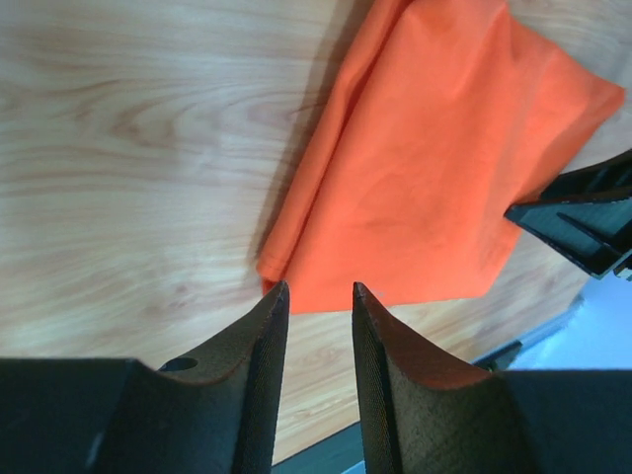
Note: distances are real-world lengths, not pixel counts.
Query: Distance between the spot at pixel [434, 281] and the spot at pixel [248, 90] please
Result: Approx. 19.5 cm.
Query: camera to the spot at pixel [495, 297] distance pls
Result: Approx. 47.8 cm.
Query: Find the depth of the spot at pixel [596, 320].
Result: Approx. 74.3 cm.
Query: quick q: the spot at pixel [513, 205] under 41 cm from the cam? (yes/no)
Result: Yes.
